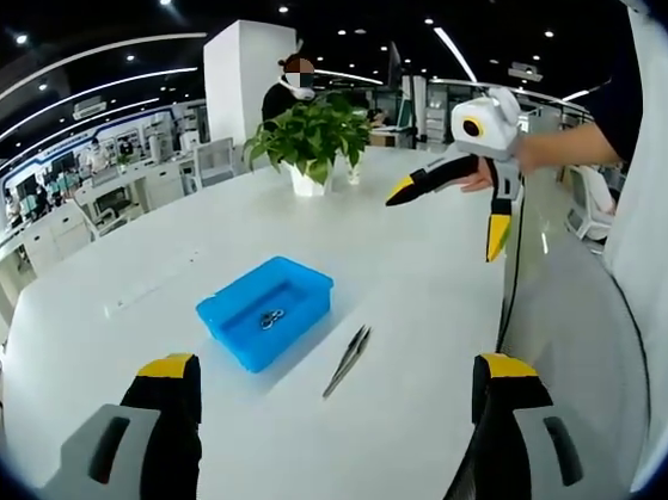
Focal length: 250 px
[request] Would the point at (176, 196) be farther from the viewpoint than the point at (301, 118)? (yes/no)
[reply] yes
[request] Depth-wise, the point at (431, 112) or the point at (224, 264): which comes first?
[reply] The point at (224, 264) is the nearer one.
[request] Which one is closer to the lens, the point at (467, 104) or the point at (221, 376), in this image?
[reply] Looks like the point at (467, 104).
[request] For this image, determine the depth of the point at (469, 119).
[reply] That's 22.4 centimetres.
